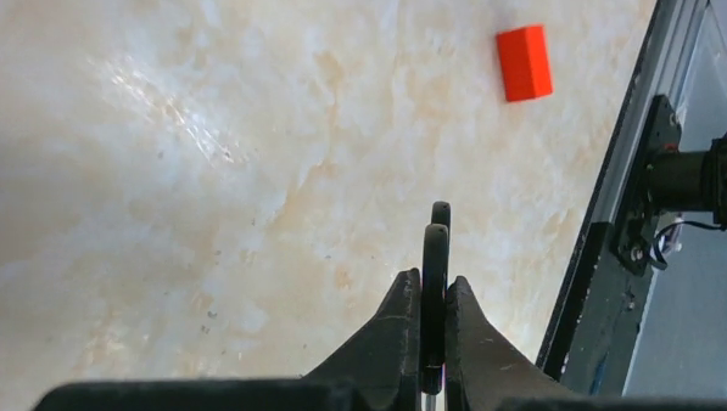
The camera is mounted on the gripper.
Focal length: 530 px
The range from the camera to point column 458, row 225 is 352 mm.
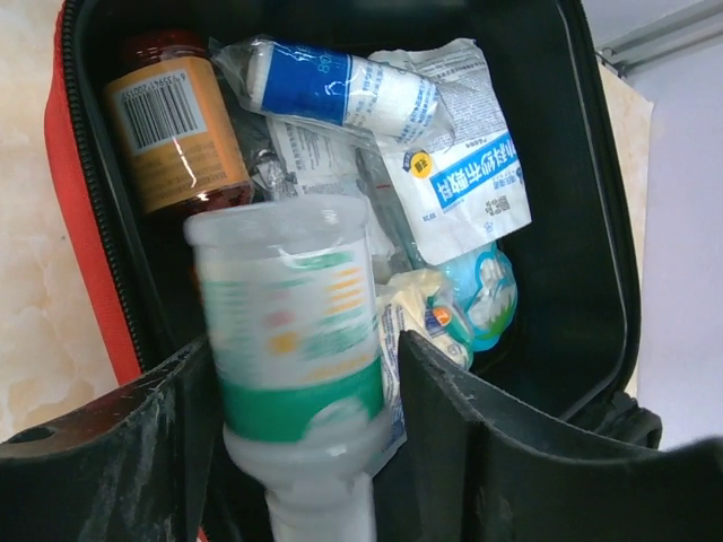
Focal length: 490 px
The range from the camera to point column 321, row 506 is 117 mm.
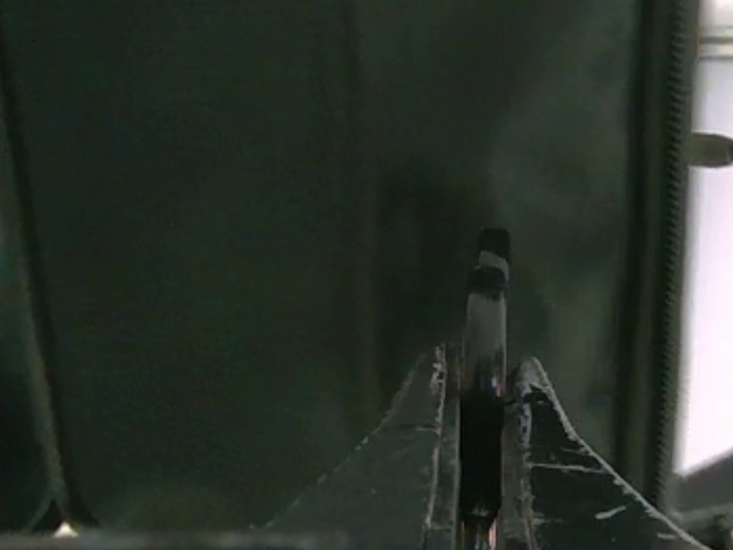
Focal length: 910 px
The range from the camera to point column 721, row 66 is 919 mm.
